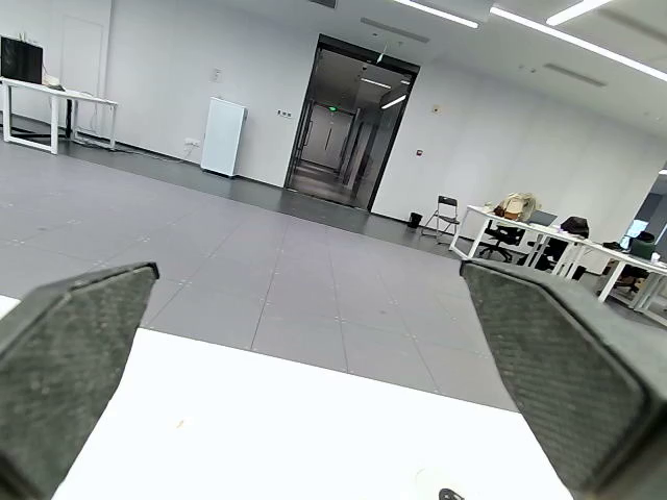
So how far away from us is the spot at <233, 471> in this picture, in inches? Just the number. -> 9.9
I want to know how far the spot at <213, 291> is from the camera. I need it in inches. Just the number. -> 66.9
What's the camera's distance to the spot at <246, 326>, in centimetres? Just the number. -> 147.5
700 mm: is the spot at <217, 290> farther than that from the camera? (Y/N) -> Y
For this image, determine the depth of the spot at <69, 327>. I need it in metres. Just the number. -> 0.068
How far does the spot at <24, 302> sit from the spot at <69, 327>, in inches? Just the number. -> 0.4
